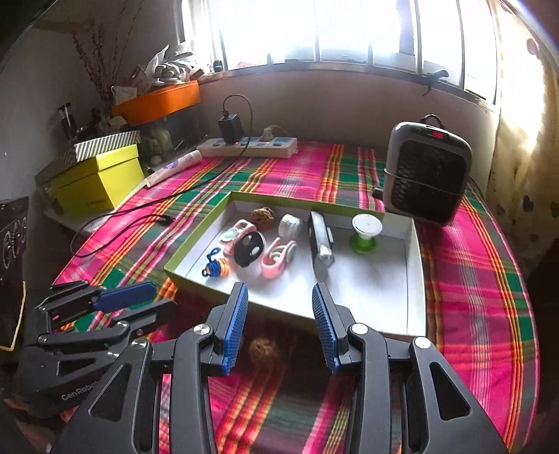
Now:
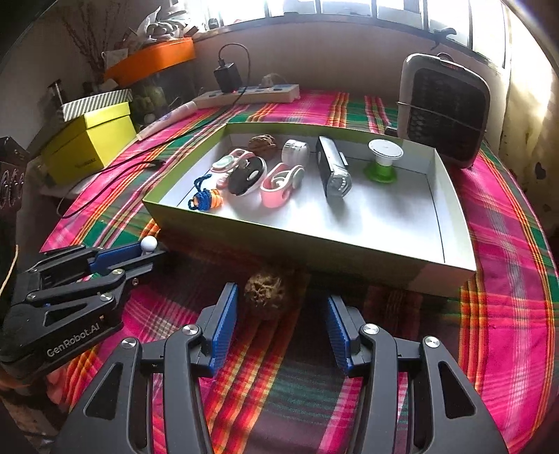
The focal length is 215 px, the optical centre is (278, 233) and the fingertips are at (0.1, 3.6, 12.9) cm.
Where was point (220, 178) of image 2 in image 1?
[227, 247]
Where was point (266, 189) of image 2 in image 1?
[265, 264]
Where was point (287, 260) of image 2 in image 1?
[280, 325]
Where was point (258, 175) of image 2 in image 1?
[258, 252]
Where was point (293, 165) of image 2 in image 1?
[288, 240]
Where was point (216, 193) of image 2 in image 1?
[224, 263]
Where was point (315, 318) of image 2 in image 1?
[301, 366]
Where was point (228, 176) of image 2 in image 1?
[233, 246]
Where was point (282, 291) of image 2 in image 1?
[276, 349]
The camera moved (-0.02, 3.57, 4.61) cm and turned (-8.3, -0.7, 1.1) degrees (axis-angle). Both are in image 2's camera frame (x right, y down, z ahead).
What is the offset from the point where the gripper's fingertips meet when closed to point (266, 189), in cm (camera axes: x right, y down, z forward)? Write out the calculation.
Match in image 1: (265, 264)
Lens distortion: small
Corrected for the turn = (265, 264) rotated by (8.3, 0.7, -1.1) degrees = (268, 233)
Disparity in y = 233 - 189 = 44 px
Pixels from centre = 233 - 233 = 0 px
Depth = (focal length × move down - pixels from centre × move ahead) / disparity = (215 × 3.57 - 0 × 4.61) / 44 = (767.55 - 0) / 44 = 767.55 / 44 = 17.4 cm
Right of the camera = (x - centre x) × depth / focal length = (266 - 278) × 17.4 / 215 = -1.0 cm
Down from the camera = (y - centre y) × depth / focal length = (189 - 233) × 17.4 / 215 = -3.6 cm
From the fingertips = (right, down, depth) - fingertips = (-1.0, -3.6, 17.4) - (0.1, 3.6, 12.9) = (-1.1, -7.2, 4.5) cm
Between the fingers? no
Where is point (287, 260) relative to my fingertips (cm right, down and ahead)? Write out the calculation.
Match in image 1: (280, 325)
Lens distortion: too large to triangulate
Estimated depth ≈ 13.5 cm
Right of the camera = (x - centre x) × depth / focal length = (287 - 278) × 13.5 / 215 = 0.6 cm
Down from the camera = (y - centre y) × depth / focal length = (260 - 233) × 13.5 / 215 = 1.7 cm
From the fingertips = (right, down, depth) - fingertips = (0.6, 1.7, 13.5) - (0.1, 3.6, 12.9) = (0.5, -1.9, 0.6) cm
Between the fingers? maybe
